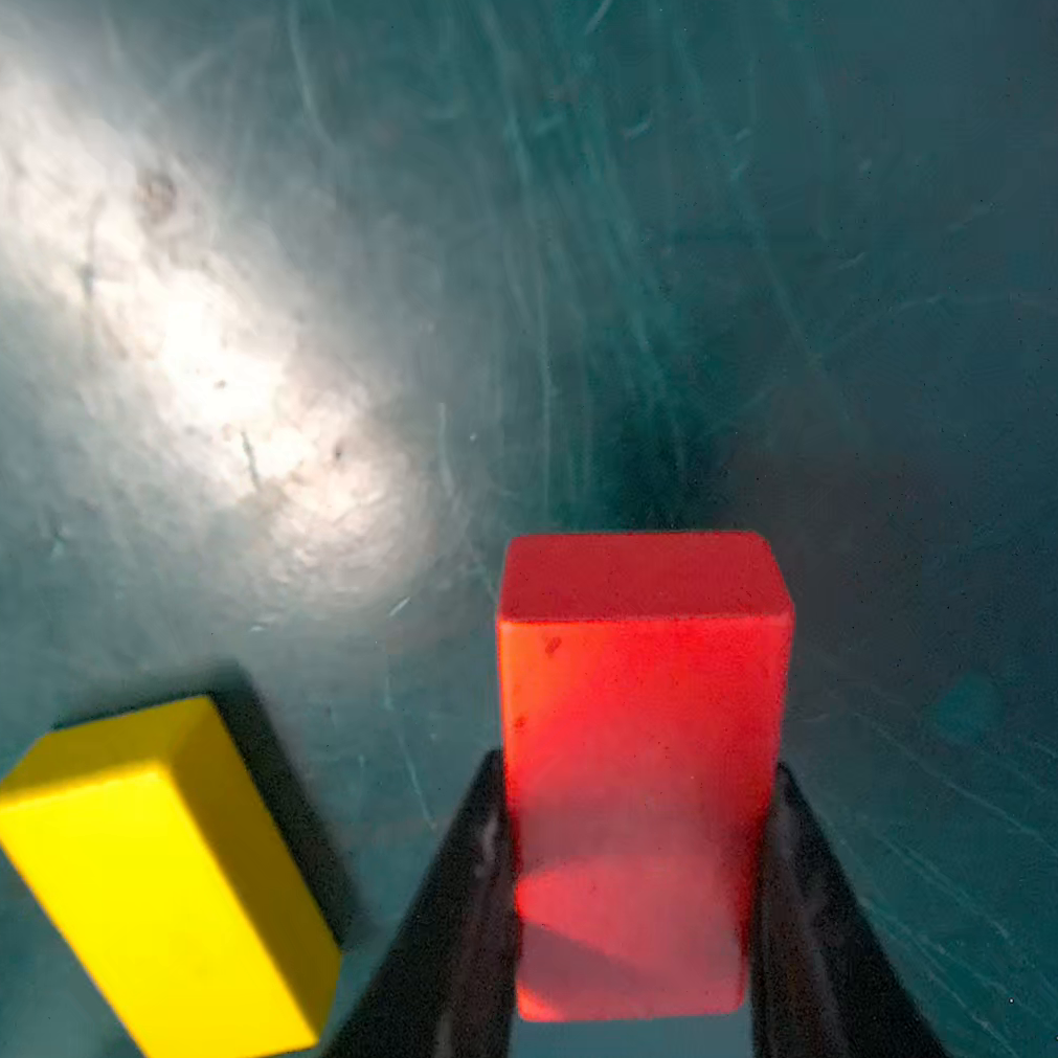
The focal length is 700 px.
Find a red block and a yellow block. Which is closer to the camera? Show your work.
Red block: at (642, 625), depth ≈ 7.0 cm
Yellow block: at (133, 826), depth ≈ 10.0 cm
Depths: 7.0 < 10.0
Answer: red block
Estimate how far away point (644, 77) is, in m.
0.086
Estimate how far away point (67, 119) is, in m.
0.085
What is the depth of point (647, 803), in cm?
7.7
